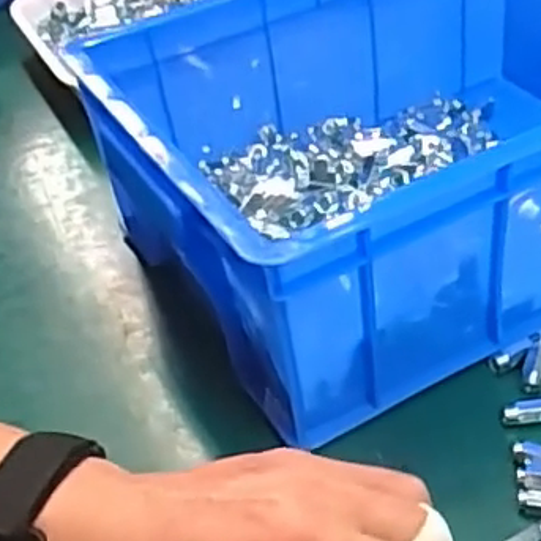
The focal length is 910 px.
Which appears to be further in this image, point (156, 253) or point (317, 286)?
point (156, 253)

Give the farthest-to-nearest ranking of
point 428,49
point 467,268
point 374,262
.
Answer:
point 428,49
point 467,268
point 374,262

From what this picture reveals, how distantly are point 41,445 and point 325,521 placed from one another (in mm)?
121

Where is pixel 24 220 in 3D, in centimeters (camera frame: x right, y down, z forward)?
(-17.3, -3.4, 66.2)

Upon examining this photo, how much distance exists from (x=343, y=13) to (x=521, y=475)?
13.59 inches

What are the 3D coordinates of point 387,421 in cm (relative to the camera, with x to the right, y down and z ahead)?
(5.9, 7.7, 45.6)

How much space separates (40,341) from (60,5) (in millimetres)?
429

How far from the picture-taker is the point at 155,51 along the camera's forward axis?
22.73 inches

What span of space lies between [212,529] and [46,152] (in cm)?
46.8

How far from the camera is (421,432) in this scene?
44.6cm

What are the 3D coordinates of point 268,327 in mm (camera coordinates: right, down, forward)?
(-1, 27, 438)

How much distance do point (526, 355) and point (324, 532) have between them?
205 mm

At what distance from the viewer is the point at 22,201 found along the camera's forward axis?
0.68 meters

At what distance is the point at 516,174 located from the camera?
0.42 m

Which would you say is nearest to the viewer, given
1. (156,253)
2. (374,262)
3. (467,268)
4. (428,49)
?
(374,262)

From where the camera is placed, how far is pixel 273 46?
0.62 metres

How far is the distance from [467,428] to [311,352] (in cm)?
8.8

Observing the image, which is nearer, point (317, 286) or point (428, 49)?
point (317, 286)

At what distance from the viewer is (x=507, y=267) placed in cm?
45.9

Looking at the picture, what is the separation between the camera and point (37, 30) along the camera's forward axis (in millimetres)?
849

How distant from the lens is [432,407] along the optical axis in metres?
0.46

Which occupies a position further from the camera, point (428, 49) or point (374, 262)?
point (428, 49)

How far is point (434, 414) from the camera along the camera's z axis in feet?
1.49
